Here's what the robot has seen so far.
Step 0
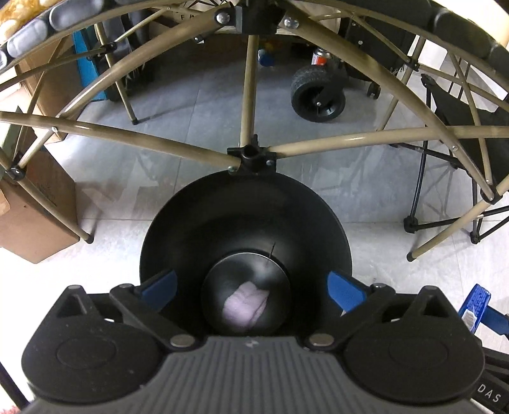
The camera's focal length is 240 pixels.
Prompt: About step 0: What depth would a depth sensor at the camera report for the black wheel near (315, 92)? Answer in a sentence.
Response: The depth is 62.2 centimeters.

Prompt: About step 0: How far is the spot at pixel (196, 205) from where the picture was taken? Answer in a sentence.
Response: It's roughly 28.9 centimeters from the lens.

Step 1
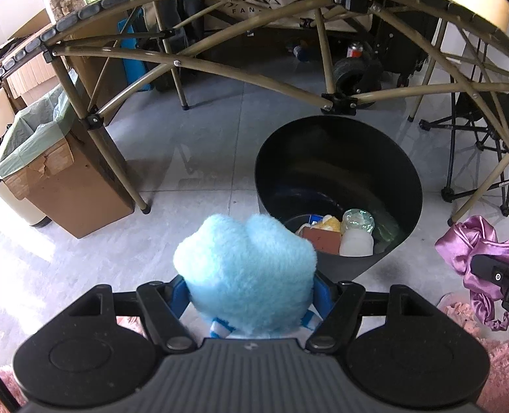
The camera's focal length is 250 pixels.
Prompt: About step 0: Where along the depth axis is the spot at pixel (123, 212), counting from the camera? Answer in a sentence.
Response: The depth is 54.6 centimeters.

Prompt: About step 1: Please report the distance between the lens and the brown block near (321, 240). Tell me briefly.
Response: About 41.1 centimeters from the camera.

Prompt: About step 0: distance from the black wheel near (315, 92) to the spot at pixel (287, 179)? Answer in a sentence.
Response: I get 49.9 centimeters.

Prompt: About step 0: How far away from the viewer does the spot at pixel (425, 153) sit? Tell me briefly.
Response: Somewhere near 47.7 centimeters.

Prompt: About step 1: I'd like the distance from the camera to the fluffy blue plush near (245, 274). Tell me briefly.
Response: Estimated at 10.8 centimeters.

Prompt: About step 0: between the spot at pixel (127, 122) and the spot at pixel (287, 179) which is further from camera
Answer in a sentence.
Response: The spot at pixel (127, 122) is deeper.

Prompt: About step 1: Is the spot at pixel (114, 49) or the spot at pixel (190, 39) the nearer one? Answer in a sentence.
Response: The spot at pixel (114, 49) sits closer.

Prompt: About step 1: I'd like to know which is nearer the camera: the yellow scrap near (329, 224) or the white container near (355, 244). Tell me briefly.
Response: The white container.

